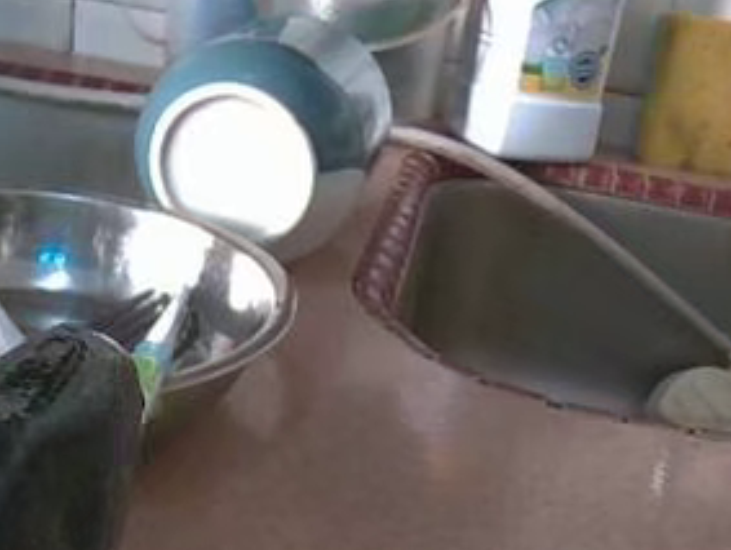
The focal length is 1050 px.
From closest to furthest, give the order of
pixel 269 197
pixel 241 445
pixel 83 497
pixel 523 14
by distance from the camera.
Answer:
pixel 83 497, pixel 241 445, pixel 269 197, pixel 523 14

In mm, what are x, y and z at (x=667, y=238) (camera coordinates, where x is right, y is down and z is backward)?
(174, -20, -597)

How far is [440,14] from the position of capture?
1.869 feet

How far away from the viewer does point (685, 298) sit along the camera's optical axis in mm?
605

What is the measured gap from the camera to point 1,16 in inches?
27.54

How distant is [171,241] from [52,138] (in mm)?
348

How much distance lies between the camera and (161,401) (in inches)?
8.49

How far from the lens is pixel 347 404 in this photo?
0.281 m

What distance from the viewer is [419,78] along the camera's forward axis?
57.6cm

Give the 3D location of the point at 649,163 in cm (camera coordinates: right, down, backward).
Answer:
(17.5, -6.7, -63.9)

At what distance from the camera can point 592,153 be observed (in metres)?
0.610

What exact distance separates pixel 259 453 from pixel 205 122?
0.132 metres

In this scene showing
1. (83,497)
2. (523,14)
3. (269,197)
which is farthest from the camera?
(523,14)

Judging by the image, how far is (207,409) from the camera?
0.243 metres

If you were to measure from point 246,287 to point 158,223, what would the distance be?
4.6cm

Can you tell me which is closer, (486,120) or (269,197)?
(269,197)

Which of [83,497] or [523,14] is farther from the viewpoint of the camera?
[523,14]

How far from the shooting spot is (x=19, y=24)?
0.700 meters

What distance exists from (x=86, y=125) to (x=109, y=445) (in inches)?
21.94

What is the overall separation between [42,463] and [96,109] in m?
0.566

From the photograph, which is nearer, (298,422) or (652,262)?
(298,422)

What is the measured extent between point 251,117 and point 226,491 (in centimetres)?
14.4

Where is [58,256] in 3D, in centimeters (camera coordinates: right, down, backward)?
(-8.8, -0.5, -30.4)
